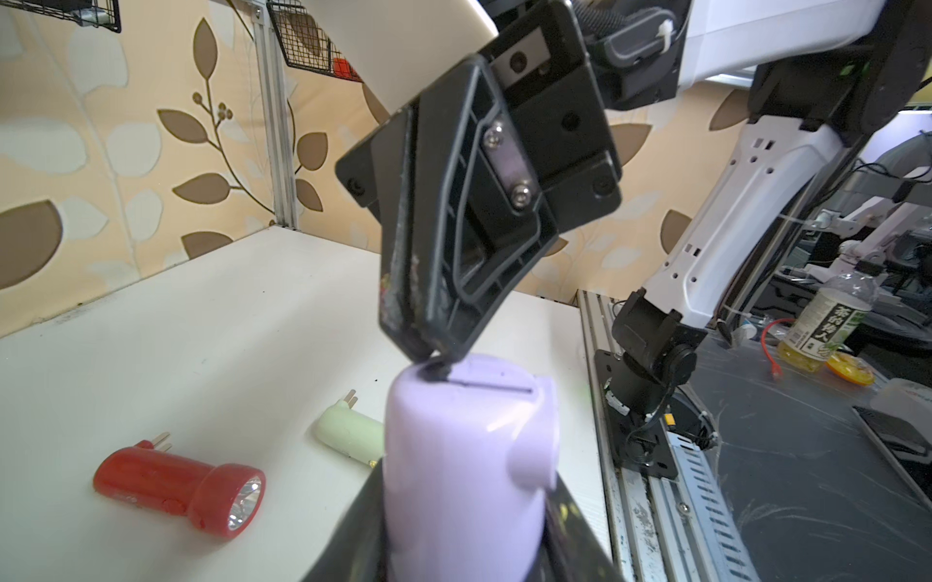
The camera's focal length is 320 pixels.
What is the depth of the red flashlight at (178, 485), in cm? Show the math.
Real span ≈ 12.8 cm
Edges: (101, 463), (259, 510)
Apparent span = √((259 − 101)² + (510 − 463)²) = 165 px
Depth = focal length × real span ÷ apparent span = 320 × 12.8 ÷ 165 = 24.8 cm
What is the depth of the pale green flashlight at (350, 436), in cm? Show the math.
Real span ≈ 4.5 cm
Edges: (335, 450), (372, 419)
Apparent span = √((372 − 335)² + (450 − 419)²) = 48 px
Depth = focal length × real span ÷ apparent span = 320 × 4.5 ÷ 48 = 30.0 cm
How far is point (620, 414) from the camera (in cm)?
41.8
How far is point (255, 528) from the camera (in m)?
0.27
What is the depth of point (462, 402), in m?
0.07
